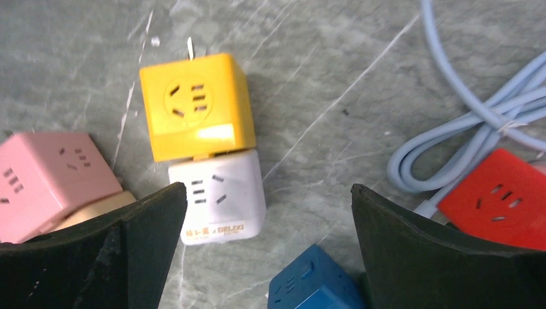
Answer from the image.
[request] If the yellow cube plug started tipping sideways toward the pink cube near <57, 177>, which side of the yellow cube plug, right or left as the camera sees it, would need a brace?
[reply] left
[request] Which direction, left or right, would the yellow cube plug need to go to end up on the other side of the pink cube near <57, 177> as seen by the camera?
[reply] left
